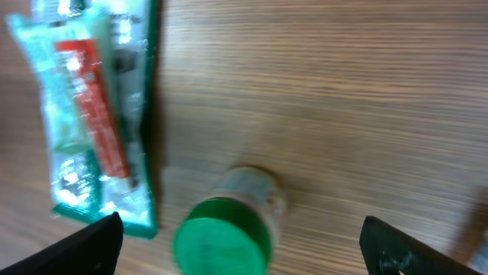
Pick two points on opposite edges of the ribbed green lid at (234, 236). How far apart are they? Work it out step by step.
Physical size ≈ 6.1 cm
Edges: (175, 236), (269, 236)
Size in the image = 269 - 175 = 94 px
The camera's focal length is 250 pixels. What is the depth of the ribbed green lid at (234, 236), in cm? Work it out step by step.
Depth = focal length × physical size / size in the image = 250 × 6.1 / 94 = 16.2 cm
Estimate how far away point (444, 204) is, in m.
0.182
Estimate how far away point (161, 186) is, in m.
0.265
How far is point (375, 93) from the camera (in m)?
0.176
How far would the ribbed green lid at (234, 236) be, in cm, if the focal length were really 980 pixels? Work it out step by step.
Depth = focal length × physical size / size in the image = 980 × 6.1 / 94 = 63.6 cm
